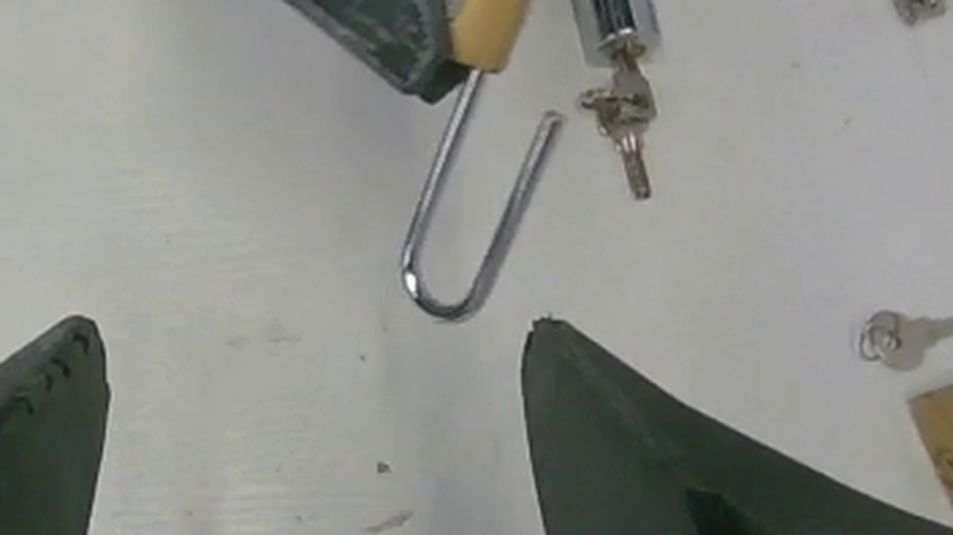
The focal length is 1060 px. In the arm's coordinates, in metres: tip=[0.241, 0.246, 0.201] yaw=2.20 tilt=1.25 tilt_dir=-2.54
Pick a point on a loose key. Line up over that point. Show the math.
Loose key: at (919, 338)
Going straight down, the gripper lands at: (277, 495)
Error right in the picture ≈ 0.212 m
Error up in the picture ≈ 0.052 m
Picture right, in the arm's axes = (cos(yaw), sin(yaw)) = (cos(2.20), sin(2.20)) = (-0.589, 0.808)
Picture up, in the arm's axes = (-sin(yaw), cos(yaw)) = (-0.808, -0.589)
Move = error right × picture right + error up × picture up = 0.212 × (-0.589, 0.808) + 0.052 × (-0.808, -0.589) = (-0.167, 0.141) m
Goal = tip + move = (0.241, 0.246) + (-0.167, 0.141) = (0.074, 0.387) m
Distance to move = √((-0.167)² + 0.141²) = 0.219 m
Lined up before moving (within 0.02 m)? 0.219 ≥ 0.02, so no
